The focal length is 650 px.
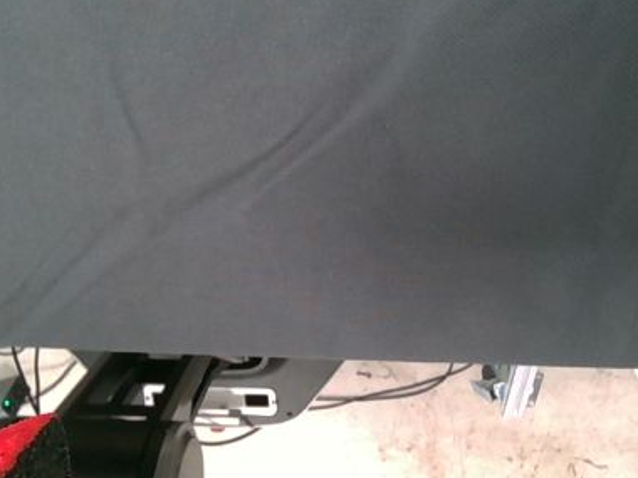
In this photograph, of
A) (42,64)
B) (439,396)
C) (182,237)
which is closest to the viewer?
(42,64)

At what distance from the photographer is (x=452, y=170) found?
0.657 ft

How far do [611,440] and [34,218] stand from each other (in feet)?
5.56

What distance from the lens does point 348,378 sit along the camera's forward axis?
5.000 ft

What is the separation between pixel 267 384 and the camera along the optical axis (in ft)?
3.31

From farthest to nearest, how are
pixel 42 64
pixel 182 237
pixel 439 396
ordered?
pixel 439 396 > pixel 182 237 > pixel 42 64

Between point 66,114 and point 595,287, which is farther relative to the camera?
point 595,287

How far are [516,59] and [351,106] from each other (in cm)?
4.7

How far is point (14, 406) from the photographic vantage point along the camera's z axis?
1508 mm

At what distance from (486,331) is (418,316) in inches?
1.00

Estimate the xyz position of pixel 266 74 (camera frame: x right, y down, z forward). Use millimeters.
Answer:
(-15, -46, 188)

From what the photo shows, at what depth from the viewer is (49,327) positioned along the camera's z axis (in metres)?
0.24

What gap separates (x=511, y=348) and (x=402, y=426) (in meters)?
1.44

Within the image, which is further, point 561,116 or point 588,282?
point 588,282

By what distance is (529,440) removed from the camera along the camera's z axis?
5.273 feet

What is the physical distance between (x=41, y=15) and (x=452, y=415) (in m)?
1.53

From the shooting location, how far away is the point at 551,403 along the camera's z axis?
60.55 inches

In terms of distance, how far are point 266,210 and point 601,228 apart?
10.8cm

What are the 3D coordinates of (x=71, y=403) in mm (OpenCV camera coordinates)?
(-252, 168, 648)

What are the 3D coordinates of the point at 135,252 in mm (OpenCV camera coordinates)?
(-62, 5, 219)

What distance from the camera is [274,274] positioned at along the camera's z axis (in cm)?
22.2

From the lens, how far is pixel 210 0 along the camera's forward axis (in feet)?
0.58
